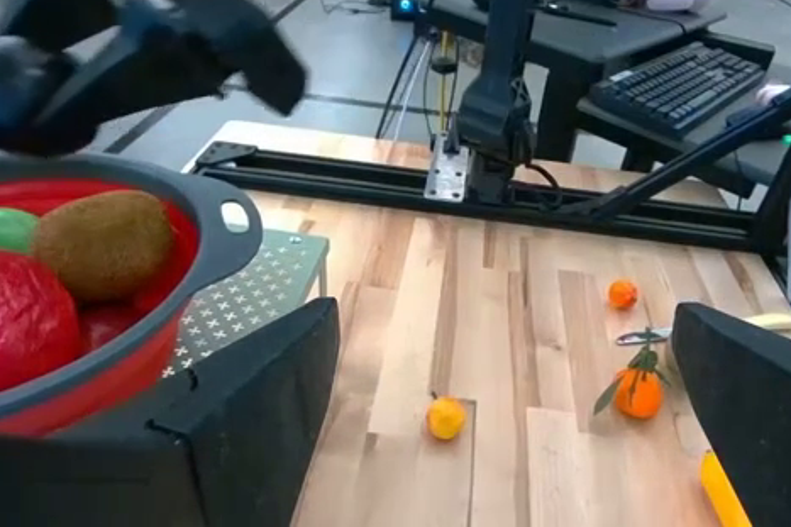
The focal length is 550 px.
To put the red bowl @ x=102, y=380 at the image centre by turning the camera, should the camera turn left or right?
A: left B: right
A

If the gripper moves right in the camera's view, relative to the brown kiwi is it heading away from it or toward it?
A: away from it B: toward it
A

